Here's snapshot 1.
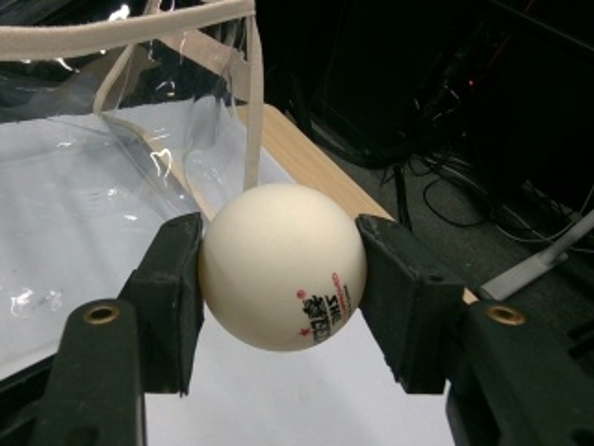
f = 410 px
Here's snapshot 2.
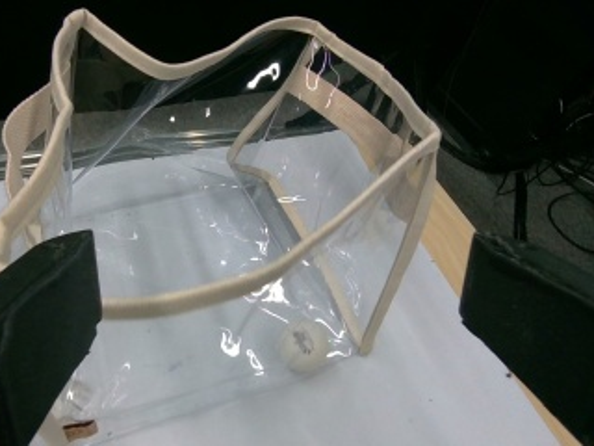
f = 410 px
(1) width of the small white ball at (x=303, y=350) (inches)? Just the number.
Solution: 1.6
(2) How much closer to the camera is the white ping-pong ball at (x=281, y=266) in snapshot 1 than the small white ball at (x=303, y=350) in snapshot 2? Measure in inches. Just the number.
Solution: 10.1
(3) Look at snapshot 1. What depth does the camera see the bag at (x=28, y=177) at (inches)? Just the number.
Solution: 14.8
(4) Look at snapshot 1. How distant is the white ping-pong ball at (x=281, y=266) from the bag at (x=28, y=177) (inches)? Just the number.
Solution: 14.4
